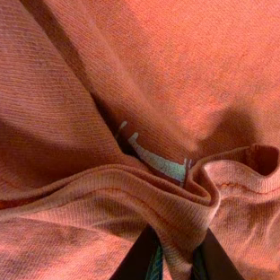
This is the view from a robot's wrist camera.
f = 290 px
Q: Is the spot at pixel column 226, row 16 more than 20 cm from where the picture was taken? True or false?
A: false
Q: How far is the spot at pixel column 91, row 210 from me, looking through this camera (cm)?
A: 9.0
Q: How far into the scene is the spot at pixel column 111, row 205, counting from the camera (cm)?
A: 9.1
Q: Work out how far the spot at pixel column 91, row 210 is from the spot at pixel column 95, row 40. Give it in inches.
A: 1.9
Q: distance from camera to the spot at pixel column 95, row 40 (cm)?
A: 7.9
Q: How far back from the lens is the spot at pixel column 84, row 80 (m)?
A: 0.083
